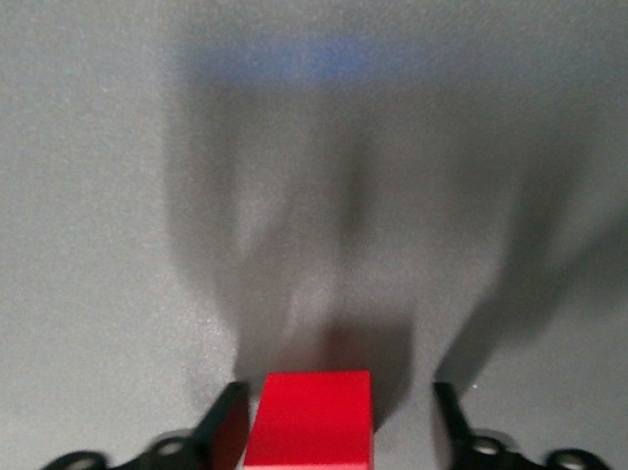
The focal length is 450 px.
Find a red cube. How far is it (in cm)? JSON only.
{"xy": [312, 442], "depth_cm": 11.7}
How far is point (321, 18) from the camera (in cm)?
9.7
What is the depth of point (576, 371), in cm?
14.4
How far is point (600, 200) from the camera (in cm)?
11.5
